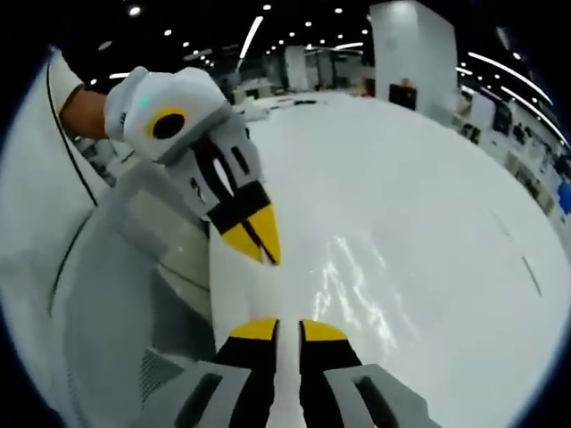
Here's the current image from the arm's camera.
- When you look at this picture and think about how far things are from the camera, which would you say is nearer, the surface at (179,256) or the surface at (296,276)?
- The surface at (296,276)
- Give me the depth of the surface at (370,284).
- 20.2 centimeters
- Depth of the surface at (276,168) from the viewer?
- 40.7 centimeters
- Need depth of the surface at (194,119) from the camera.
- 10.3 centimeters
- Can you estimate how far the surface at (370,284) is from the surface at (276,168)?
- 31.0 centimeters
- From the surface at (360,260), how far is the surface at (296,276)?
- 8.5 centimeters
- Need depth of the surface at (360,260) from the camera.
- 22.7 centimeters
